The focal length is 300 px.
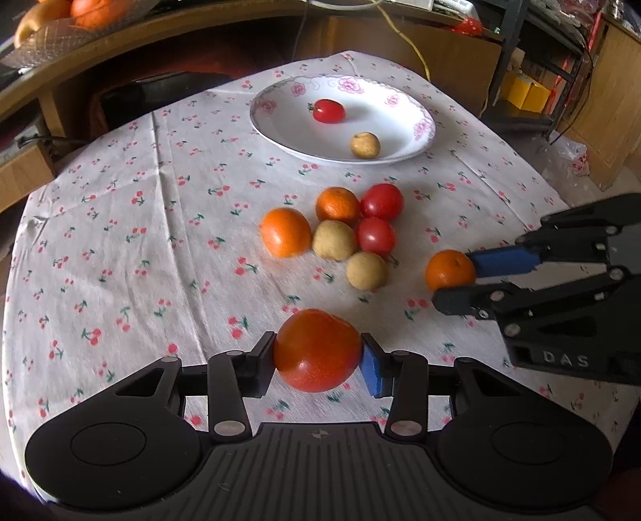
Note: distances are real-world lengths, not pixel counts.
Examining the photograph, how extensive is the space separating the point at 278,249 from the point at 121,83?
37.0 cm

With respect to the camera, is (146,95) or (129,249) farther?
(146,95)

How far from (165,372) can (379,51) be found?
1.682ft

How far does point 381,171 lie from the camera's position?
26.2 cm

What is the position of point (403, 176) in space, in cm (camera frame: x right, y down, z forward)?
(7.7, -8.7, 26.0)

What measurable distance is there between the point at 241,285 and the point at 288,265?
0.034 metres

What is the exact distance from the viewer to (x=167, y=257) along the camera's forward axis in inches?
7.77

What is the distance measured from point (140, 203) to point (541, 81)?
1.464 meters

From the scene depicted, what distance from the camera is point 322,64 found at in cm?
35.1

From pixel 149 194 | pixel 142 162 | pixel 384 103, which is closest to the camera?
pixel 149 194

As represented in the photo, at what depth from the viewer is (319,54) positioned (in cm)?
39.5

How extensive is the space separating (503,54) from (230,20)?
0.615 m

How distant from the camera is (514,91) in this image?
75.8 cm

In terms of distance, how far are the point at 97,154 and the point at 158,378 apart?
1.090 ft

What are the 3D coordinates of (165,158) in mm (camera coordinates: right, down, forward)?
(-155, -113, 259)

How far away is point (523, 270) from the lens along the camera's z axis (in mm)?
152

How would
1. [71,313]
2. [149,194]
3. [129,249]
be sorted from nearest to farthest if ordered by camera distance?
[71,313] → [129,249] → [149,194]

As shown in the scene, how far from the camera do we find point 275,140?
0.243m

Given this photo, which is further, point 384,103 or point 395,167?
point 384,103

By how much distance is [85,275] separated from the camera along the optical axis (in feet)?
0.594

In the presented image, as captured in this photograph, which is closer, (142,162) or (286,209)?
(286,209)

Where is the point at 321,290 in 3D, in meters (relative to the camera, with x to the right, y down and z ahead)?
(0.001, 0.012, 0.193)

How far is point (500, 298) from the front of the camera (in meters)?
0.124
